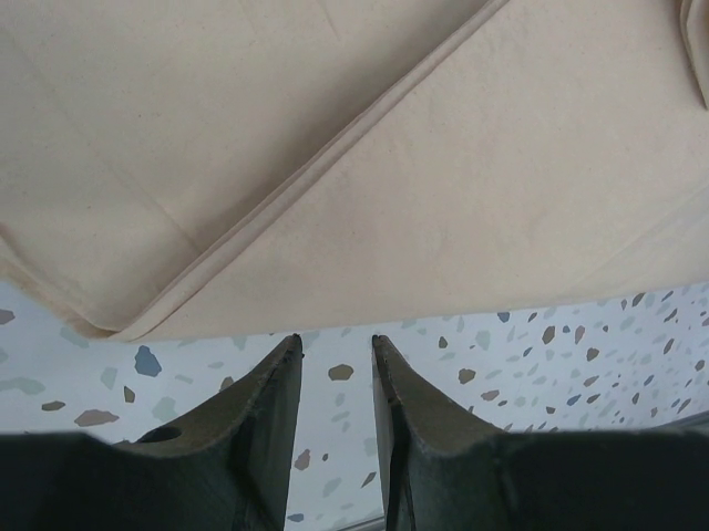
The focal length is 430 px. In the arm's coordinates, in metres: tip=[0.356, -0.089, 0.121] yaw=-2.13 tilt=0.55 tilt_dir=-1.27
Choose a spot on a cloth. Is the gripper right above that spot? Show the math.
Cloth: pixel (188, 196)
Where the gripper would land: (276, 242)
Error right in the picture ≈ -0.040 m
Error up in the picture ≈ 0.027 m
Picture right, in the arm's axes = (cos(yaw), sin(yaw)) = (cos(-2.13), sin(-2.13)) = (-0.531, -0.848)
Picture up, in the arm's axes = (-sin(yaw), cos(yaw)) = (0.848, -0.531)
Move = error right × picture right + error up × picture up = -0.040 × (-0.531, -0.848) + 0.027 × (0.848, -0.531) = (0.044, 0.020) m
New position = tip + move = (0.356, -0.089) + (0.044, 0.020) = (0.400, -0.069) m
Distance to move = √(0.044² + 0.020²) = 0.048 m
Lined up (within 0.02 m)? 0.048 ≥ 0.02, so no
